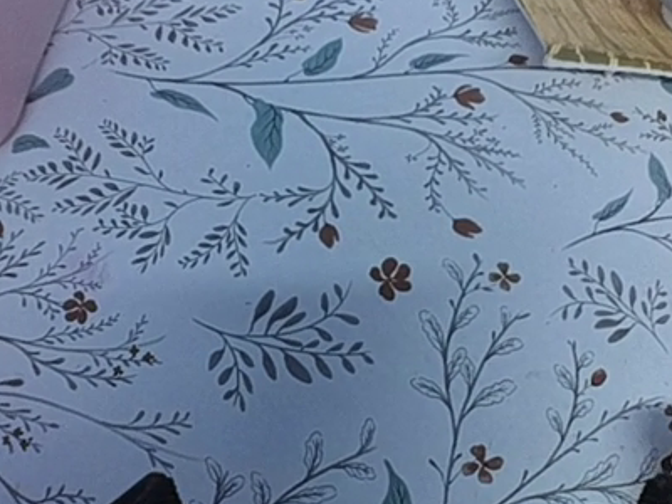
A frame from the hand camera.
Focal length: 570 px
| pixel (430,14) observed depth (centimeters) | 30 |
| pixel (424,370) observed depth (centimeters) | 21 |
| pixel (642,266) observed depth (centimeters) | 22 |
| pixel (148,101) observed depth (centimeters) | 27 |
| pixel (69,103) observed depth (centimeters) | 27 |
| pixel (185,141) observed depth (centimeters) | 26 |
